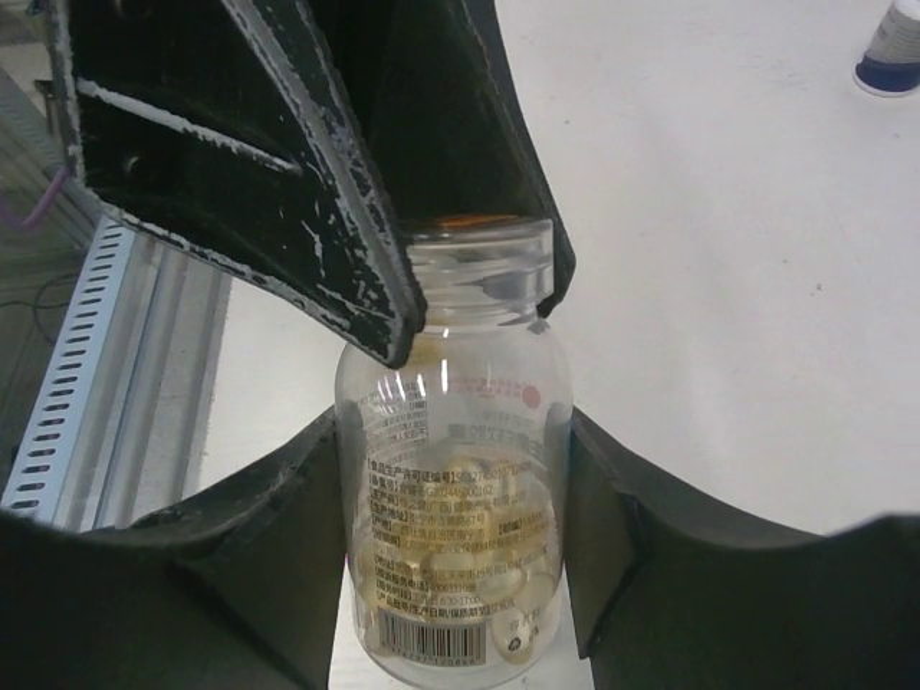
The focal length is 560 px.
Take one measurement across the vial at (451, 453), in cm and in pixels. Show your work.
Actual size ≈ 4.8 cm
Endpoints: (339, 453), (567, 453)
Size in the image = 567 - 339 = 228 px
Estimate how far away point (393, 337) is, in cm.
8.9
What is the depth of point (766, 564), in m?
0.046
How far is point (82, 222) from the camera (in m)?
0.963
